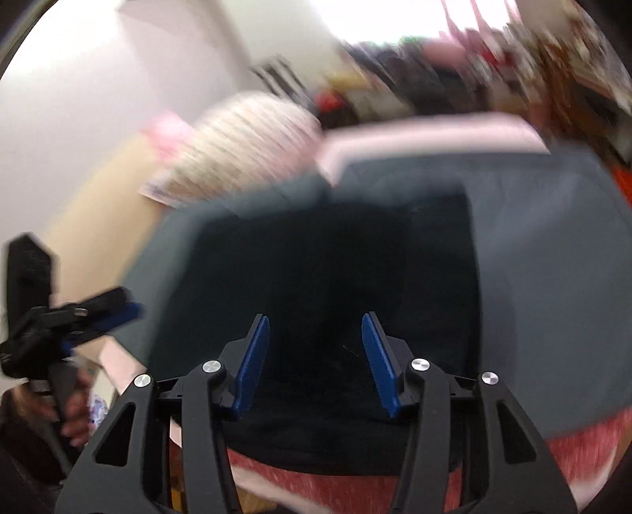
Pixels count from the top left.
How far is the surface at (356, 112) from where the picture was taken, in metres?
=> ~1.849 m.
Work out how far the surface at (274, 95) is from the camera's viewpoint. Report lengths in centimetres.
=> ~165.0 cm.
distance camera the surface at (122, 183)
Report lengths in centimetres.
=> ~98.6 cm.
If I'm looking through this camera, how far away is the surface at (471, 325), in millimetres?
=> ~166 mm.
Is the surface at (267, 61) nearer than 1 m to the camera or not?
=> No.
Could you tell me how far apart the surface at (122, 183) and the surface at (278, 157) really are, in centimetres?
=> ~94.1 cm.
